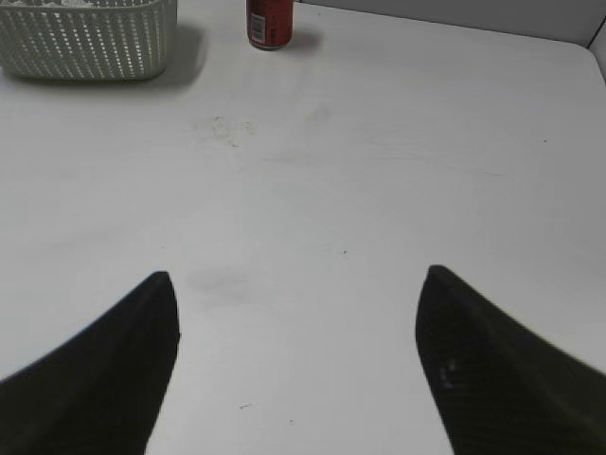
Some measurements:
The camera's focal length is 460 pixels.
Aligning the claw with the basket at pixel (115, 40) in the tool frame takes 0.175 m to the left and 0.035 m up.
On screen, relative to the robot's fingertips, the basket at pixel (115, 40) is higher.
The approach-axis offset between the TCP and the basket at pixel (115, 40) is 0.395 m.
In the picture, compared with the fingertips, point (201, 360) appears lower.
